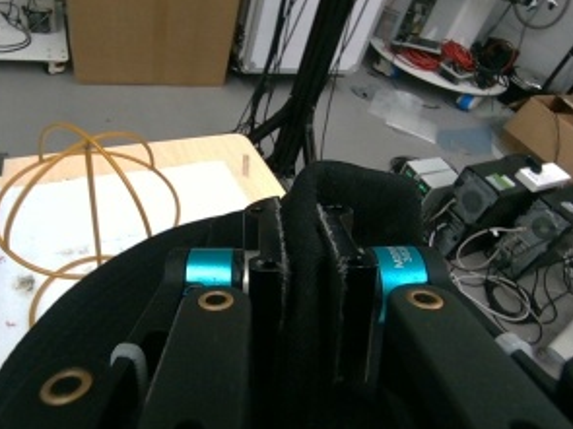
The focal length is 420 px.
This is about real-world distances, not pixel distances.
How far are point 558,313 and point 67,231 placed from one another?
1.777m

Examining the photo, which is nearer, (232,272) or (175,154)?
(232,272)

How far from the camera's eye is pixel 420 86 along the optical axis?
295.0 cm

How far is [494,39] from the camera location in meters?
3.153

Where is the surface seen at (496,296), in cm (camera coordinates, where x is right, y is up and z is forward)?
(78.2, -30.7, 164.9)

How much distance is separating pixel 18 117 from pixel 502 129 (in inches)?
106.87

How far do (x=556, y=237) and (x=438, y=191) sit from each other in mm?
443

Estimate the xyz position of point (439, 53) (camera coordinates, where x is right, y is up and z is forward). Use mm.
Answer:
(992, 1052, 2845)

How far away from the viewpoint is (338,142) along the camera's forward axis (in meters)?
2.197

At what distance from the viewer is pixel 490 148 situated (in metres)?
2.570

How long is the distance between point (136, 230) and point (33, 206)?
15.0cm

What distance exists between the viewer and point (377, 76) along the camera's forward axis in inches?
113.72

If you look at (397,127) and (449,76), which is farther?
(449,76)

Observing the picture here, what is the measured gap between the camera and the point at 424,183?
1830mm

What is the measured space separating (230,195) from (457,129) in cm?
229.8

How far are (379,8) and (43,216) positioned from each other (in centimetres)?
229.6

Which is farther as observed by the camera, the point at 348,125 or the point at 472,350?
the point at 348,125

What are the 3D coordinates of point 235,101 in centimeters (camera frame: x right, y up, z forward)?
(-26.3, 57.8, 215.3)

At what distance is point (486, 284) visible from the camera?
5.503 ft

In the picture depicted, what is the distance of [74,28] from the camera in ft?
5.751

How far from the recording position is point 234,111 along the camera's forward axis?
2.081 metres

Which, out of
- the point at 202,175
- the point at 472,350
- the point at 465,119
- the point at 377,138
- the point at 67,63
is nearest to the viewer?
the point at 472,350

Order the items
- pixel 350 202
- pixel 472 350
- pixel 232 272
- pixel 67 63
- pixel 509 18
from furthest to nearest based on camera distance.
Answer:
pixel 509 18 > pixel 67 63 > pixel 350 202 > pixel 232 272 > pixel 472 350
